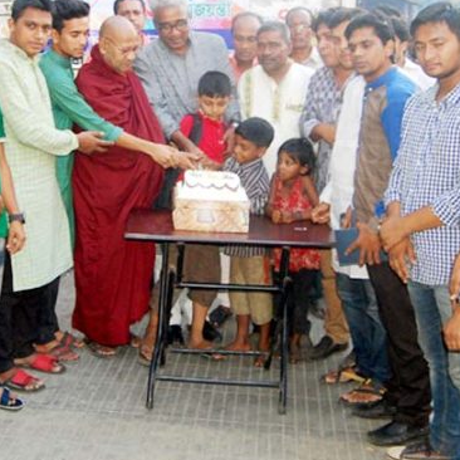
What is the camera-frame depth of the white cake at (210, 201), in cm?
366.4
